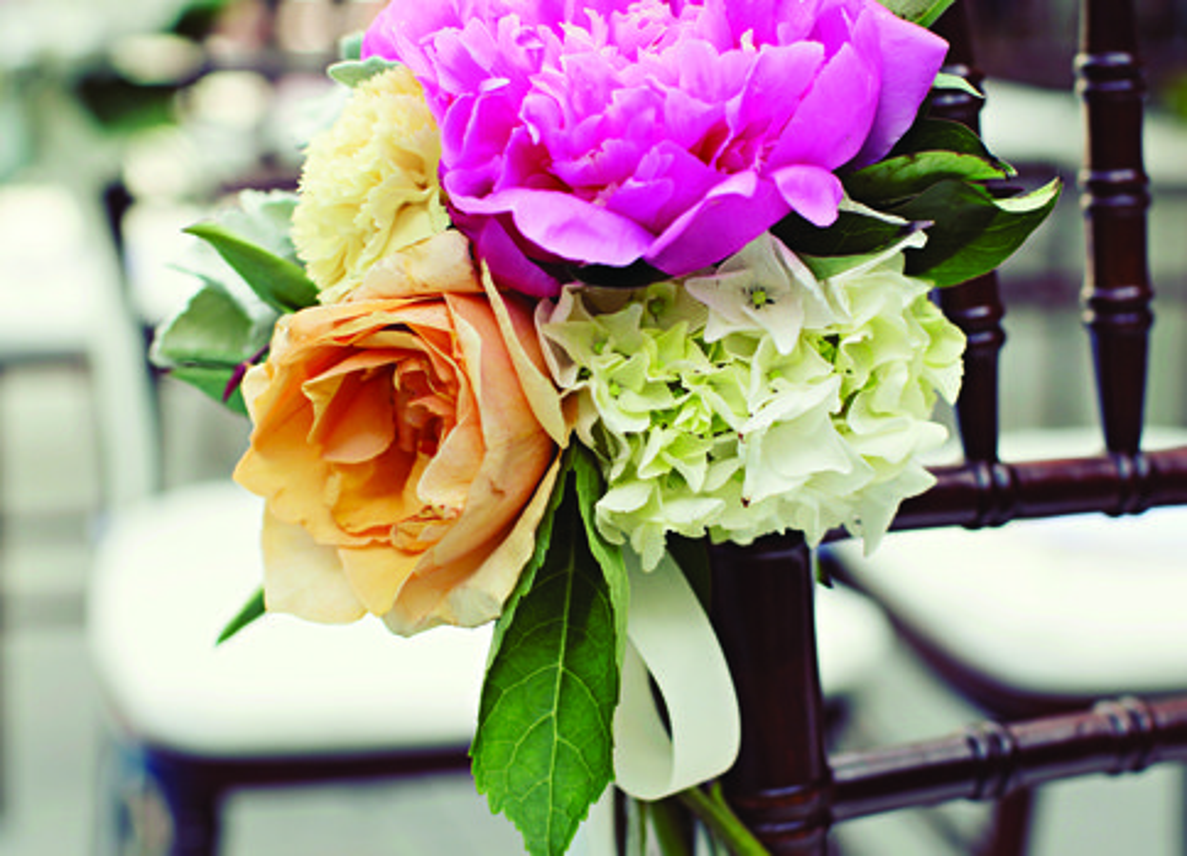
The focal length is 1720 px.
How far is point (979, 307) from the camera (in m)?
0.581
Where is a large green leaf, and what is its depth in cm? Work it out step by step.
Location: (550, 692)
Endpoints: (535, 854), (575, 486)
Size in the image = √((575 - 535)² + (854 - 486)²) = 370 px
True size ≈ 10.1 cm
Distance from the camera = focal length × true size / size in the image = 1720 × 10.1 / 370 = 47.0 cm
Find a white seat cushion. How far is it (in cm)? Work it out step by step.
Location: (302, 661)
Endpoints: (89, 631), (854, 683)
Size in the image = √((854 - 89)² + (683 - 631)²) = 767 px
True size ≈ 42.1 cm
Distance from the camera = focal length × true size / size in the image = 1720 × 42.1 / 767 = 94.4 cm
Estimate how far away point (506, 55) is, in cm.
45.2
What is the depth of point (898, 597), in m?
1.101
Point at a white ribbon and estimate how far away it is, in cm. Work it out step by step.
Location: (680, 685)
Endpoints: (665, 555), (675, 791)
Size in the image = √((675 - 665)² + (791 - 555)²) = 236 px
True size ≈ 6.9 cm
Distance from the camera = focal length × true size / size in the image = 1720 × 6.9 / 236 = 50.3 cm
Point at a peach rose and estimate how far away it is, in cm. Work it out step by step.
Location: (403, 447)
Endpoints: (364, 614), (452, 231)
Size in the image = √((452 - 364)² + (614 - 231)²) = 393 px
True size ≈ 10.7 cm
Distance from the camera = focal length × true size / size in the image = 1720 × 10.7 / 393 = 46.8 cm
